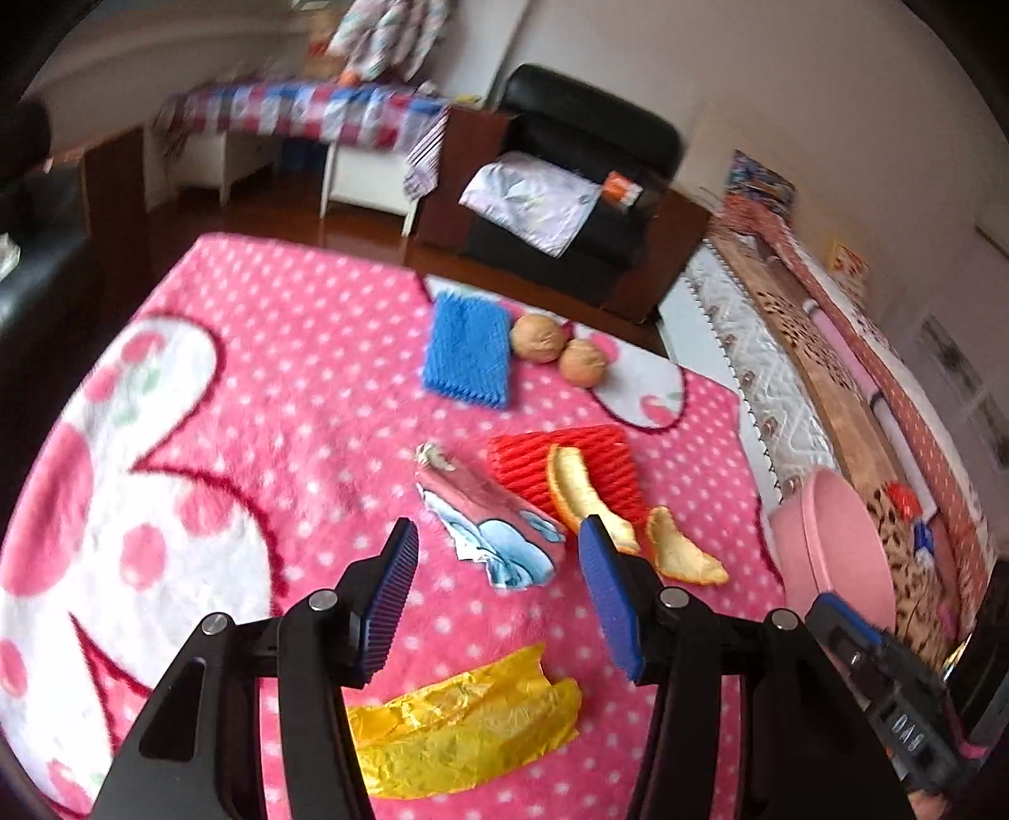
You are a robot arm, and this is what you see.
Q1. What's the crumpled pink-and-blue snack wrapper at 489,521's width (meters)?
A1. Just about 0.039m.

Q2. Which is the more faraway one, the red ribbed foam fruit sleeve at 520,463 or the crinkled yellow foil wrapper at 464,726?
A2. Probably the red ribbed foam fruit sleeve.

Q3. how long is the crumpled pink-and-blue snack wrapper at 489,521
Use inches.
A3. Around 2.9in, longest side.

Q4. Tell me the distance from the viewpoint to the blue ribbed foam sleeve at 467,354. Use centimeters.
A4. It's about 24.3cm away.

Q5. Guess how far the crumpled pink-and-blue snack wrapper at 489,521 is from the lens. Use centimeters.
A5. It's about 15.8cm away.

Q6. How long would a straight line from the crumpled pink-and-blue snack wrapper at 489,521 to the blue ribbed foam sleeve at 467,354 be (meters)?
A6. Somewhere around 0.122m.

